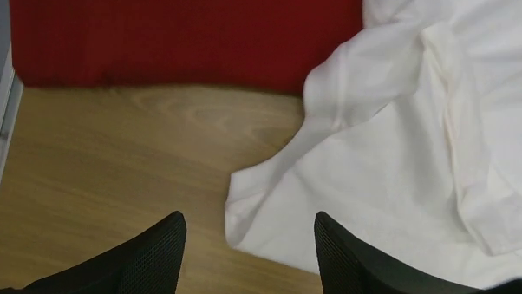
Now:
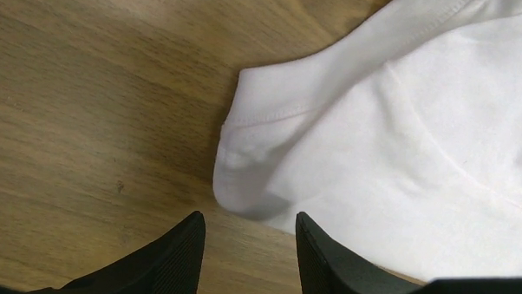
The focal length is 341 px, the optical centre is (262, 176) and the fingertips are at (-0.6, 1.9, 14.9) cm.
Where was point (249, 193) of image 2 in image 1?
[243, 236]
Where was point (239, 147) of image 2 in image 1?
[234, 212]
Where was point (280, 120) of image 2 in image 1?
[252, 195]
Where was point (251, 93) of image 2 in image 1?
[237, 184]
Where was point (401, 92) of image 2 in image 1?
[310, 172]
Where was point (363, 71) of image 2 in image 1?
[290, 164]
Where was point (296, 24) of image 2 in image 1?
[257, 147]
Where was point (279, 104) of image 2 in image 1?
[251, 187]
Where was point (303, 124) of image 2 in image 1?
[264, 196]
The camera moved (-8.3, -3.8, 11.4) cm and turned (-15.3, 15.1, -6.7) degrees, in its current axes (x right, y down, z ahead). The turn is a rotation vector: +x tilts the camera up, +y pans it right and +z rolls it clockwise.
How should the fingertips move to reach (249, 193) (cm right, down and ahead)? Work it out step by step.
In image 1: (243, 236)
Lens distortion: small
With the camera's turn undone = (243, 236) rotated by (15.3, -15.1, 6.7) degrees = (148, 136)
Shift in x = 148 - 249 = -101 px
Pixels from centre = 148 - 262 = -114 px
Depth = (focal length · move right - pixels from centre · move ahead) / shift = (341 · (-8.3) - (-114) · 11.4) / (-101) = (-2830.3 - (-1299.6)) / (-101) = -1530.7 / (-101) = 15.2 cm
Right of the camera = (x - centre x) · depth / focal length = (249 - 262) · 15.2 / 341 = -0.6 cm
Down from the camera = (y - centre y) · depth / focal length = (193 - 176) · 15.2 / 341 = 0.8 cm
Offset = (right, down, depth) - fingertips = (-0.6, 0.8, 15.2) - (-0.6, 1.9, 14.9) = (0.0, -1.1, 0.3) cm
Would closing now pinch that exact spot? maybe
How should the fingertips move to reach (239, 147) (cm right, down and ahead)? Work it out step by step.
In image 1: (234, 212)
Lens distortion: small
With the camera's turn undone = (234, 212) rotated by (15.3, -15.1, 6.7) degrees = (139, 110)
Shift in x = 139 - 239 = -100 px
Pixels from centre = 139 - 262 = -123 px
Depth = (focal length · move right - pixels from centre · move ahead) / shift = (341 · (-8.3) - (-123) · 11.4) / (-100) = (-2830.3 - (-1402.2)) / (-100) = -1428.1 / (-100) = 14.3 cm
Right of the camera = (x - centre x) · depth / focal length = (239 - 262) · 14.3 / 341 = -1.0 cm
Down from the camera = (y - centre y) · depth / focal length = (147 - 176) · 14.3 / 341 = -1.2 cm
Offset = (right, down, depth) - fingertips = (-1.0, -1.2, 14.3) - (-0.6, 1.9, 14.9) = (-0.4, -3.1, -0.6) cm
Would closing now pinch that exact spot? no
